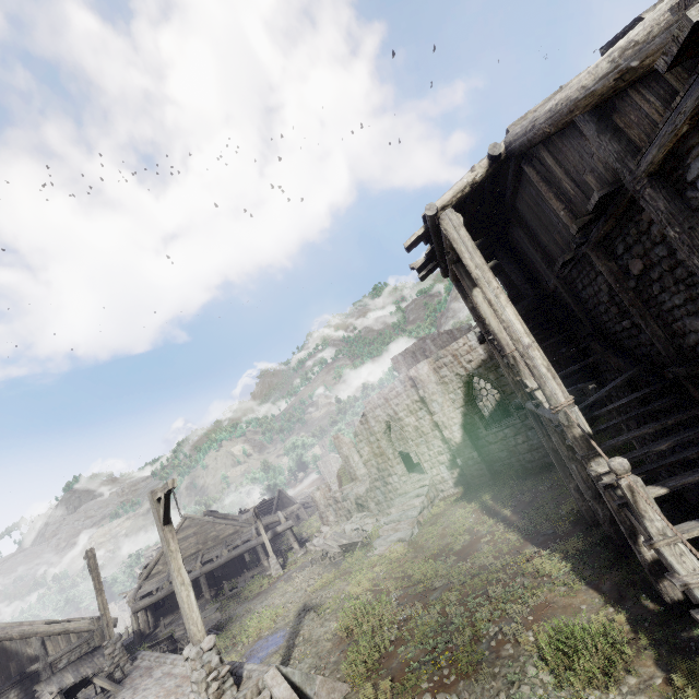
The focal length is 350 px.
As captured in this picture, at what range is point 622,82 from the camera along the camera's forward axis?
170 inches

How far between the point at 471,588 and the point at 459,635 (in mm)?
2260

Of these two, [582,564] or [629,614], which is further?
[582,564]

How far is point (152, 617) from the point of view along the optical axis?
985 inches

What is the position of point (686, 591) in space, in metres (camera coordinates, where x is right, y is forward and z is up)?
(4.64, 4.81, -3.33)

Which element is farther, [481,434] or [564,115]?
[481,434]

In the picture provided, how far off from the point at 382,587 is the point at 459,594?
460cm

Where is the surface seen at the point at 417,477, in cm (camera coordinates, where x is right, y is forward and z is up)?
(431, 2205, -810)

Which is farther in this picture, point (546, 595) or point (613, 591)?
point (546, 595)

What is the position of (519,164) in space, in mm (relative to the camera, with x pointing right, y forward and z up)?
(3929, 8086, 4283)

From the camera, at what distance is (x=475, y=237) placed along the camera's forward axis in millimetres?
11109

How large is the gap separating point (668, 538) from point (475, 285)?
691 centimetres

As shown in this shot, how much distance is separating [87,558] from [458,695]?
15.5 metres

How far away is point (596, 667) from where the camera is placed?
5734 millimetres

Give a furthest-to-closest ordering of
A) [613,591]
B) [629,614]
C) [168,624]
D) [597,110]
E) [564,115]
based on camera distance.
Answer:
1. [168,624]
2. [613,591]
3. [629,614]
4. [564,115]
5. [597,110]

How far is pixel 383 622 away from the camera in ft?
35.3

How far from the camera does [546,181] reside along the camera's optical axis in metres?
7.50

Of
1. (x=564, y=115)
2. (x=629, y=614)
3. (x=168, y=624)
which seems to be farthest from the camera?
(x=168, y=624)

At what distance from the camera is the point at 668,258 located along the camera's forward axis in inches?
210

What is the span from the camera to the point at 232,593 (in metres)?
24.8

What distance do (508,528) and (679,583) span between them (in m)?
10.2

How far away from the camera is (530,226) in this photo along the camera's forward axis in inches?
378

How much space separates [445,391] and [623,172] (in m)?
15.9
